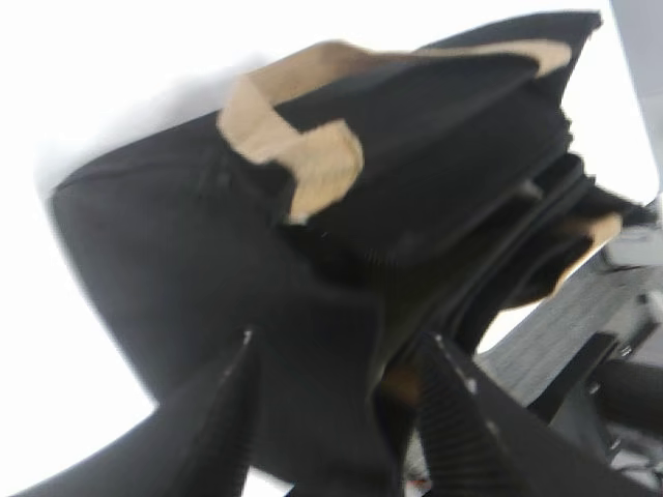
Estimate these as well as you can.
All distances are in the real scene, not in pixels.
From the point at x=211, y=387 to the point at x=429, y=344 it is 1.9 in.
The camera sees the point at x=211, y=387 at a depth of 3.5 in.
The vector from the point at x=241, y=350 to the point at x=497, y=400 has a length of 2.0 in.
Of the two, the point at x=497, y=400 and the point at x=114, y=468, the one nearest the camera is the point at x=114, y=468.
From the viewpoint of this photo, the point at x=227, y=367 is 3.8 in away.
From where the picture was taken, the point at x=241, y=350 is about 4.1 in away.
In this photo, of the point at x=486, y=445 and the point at x=429, y=344, the more distant one is the point at x=429, y=344.
